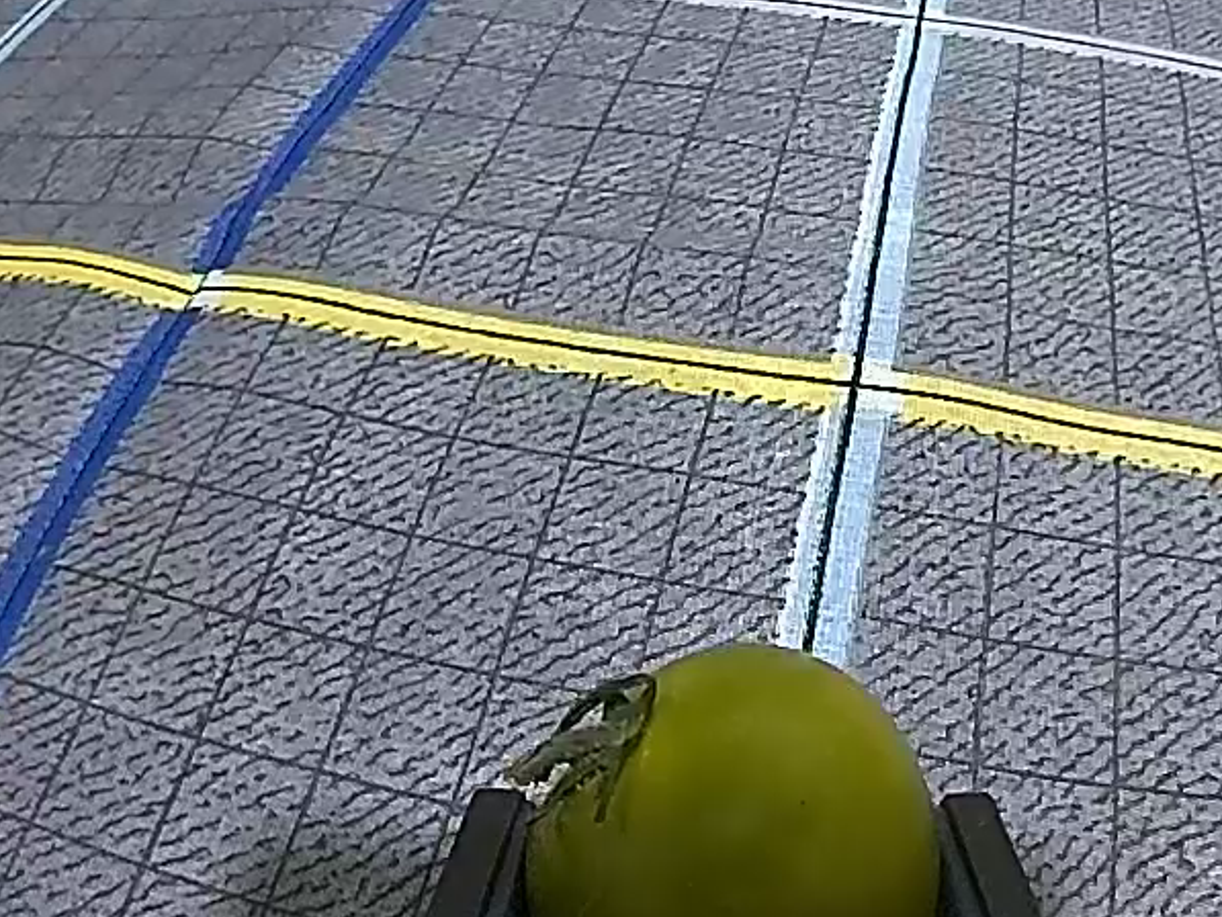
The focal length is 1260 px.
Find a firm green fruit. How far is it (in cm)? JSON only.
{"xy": [735, 850], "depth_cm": 9.7}
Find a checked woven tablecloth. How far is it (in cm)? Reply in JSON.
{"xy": [1145, 185], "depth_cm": 20.3}
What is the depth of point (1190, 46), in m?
0.236
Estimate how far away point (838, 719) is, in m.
0.103
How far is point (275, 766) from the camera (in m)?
0.133
